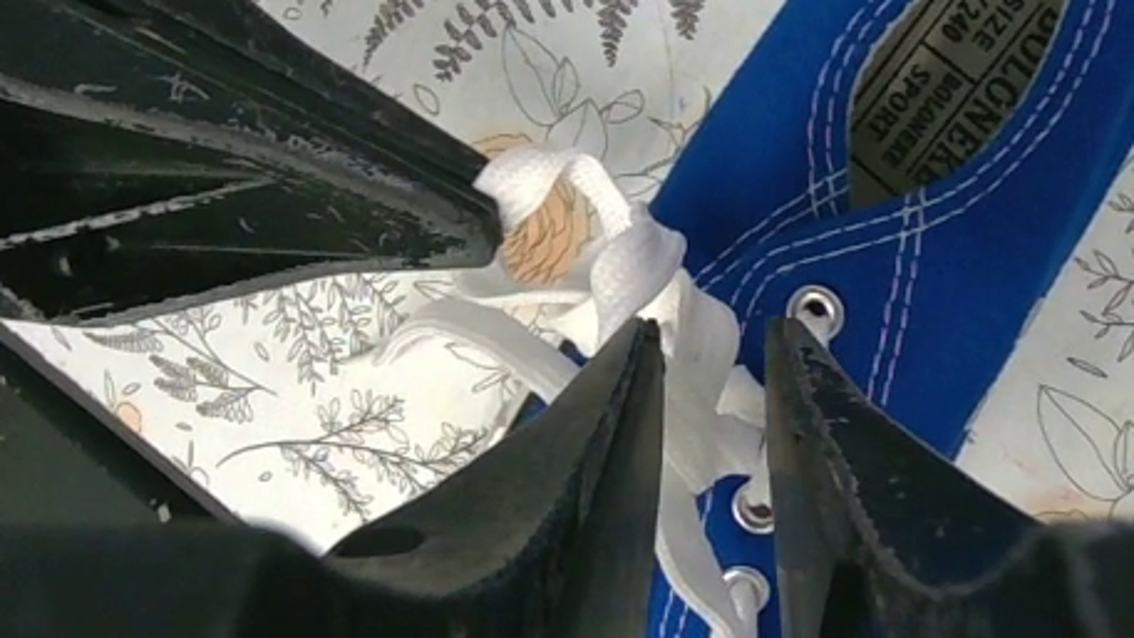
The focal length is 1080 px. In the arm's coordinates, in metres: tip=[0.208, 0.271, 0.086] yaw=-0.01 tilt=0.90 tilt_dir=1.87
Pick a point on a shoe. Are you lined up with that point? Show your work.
Shoe: pixel (988, 35)
Going straight down, the gripper lands at: (855, 284)
Offset right in the image ~ 0.030 m
Offset up in the image ~ 0.048 m
Image right, in the arm's axes = (cos(yaw), sin(yaw)) = (cos(-0.01), sin(-0.01)) = (1.000, -0.010)
Image up, in the arm's axes = (-sin(yaw), cos(yaw)) = (0.010, 1.000)
Move = offset right * image right + offset up * image up = 0.030 * (1.000, -0.010) + 0.048 * (0.010, 1.000) = (0.030, 0.048) m
Target = tip + move = (0.208, 0.271) + (0.030, 0.048) = (0.238, 0.319) m
Distance to move = sqrt(0.030**2 + 0.048**2) = 0.057 m
Lined up (within 0.02 m)? 0.057 >= 0.02, so no
